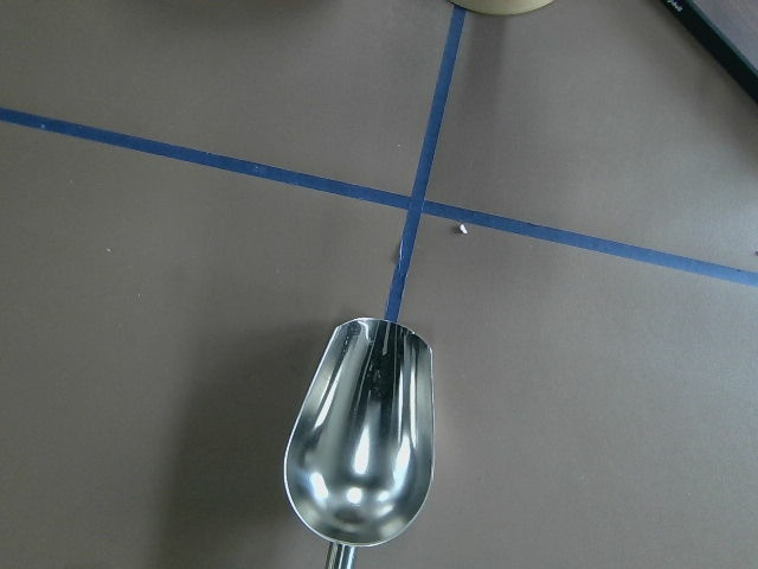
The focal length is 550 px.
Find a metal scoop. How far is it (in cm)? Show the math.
Position in the image: (359, 459)
Edges: (358, 319), (358, 545)
Span in pixels = 545 - 319 = 226 px
Real span ~ 14.9 cm
Distance = focal length * real span / span in pixels = 550 * 14.9 / 226 = 36.3 cm
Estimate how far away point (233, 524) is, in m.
0.392
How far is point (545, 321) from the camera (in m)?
0.408
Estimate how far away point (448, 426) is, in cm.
40.1
